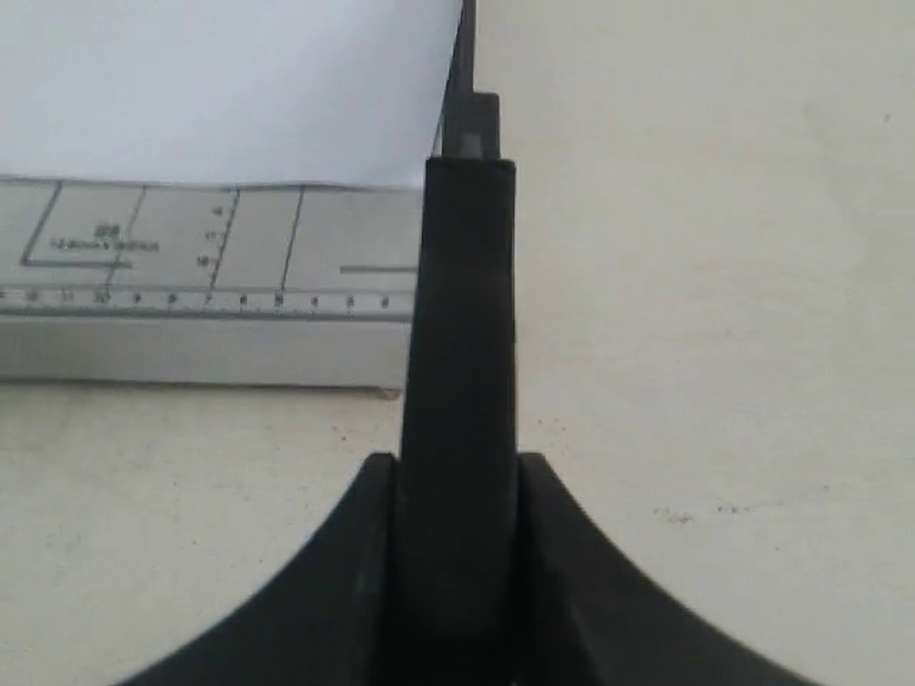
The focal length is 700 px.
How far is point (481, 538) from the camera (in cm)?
8.8
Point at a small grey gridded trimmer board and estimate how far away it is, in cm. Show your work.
Pixel: (169, 285)
Edge pixels: (206, 381), (211, 190)
Span in pixels = sqrt((211 - 206)**2 + (381 - 190)**2) = 191 px
Real span ~ 6.0 cm
Distance from the camera = focal length * real span / span in pixels = 700 * 6.0 / 191 = 22.0 cm
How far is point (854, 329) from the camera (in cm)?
23.8
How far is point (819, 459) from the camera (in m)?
0.212
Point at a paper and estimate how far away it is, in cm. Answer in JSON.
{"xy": [147, 92], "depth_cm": 25.3}
